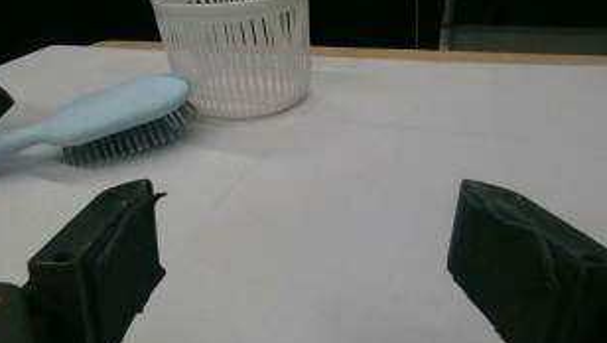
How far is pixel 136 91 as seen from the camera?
1.059 ft

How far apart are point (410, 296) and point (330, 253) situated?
0.148ft

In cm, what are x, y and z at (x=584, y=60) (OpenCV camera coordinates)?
(27.7, -10.9, 45.1)

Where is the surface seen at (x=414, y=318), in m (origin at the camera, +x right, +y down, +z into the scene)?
(0.046, 0.061, 0.179)

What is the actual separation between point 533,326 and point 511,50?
5.686 feet

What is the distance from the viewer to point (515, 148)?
0.945 ft

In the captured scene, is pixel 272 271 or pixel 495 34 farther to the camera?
pixel 495 34

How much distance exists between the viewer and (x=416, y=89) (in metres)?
0.388

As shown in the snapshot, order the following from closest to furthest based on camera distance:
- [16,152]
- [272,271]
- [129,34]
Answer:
[272,271] < [16,152] < [129,34]

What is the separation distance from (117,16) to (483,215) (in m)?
1.643

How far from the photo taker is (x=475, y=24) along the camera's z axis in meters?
1.603

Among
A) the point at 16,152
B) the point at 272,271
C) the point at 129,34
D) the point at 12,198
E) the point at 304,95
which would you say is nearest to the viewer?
the point at 272,271

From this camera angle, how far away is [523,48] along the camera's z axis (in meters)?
1.584

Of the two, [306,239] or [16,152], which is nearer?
[306,239]

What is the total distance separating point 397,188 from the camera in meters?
0.261

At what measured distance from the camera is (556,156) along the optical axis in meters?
0.277

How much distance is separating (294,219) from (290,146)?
86 millimetres

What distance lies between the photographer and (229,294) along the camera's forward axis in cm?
19.6

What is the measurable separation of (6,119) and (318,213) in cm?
35.9

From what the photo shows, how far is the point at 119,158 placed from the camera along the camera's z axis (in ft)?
1.057

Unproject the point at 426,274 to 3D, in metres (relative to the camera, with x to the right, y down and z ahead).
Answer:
(0.056, 0.048, 0.199)

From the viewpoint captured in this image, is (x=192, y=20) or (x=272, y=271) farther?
(x=192, y=20)

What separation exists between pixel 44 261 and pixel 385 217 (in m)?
0.196
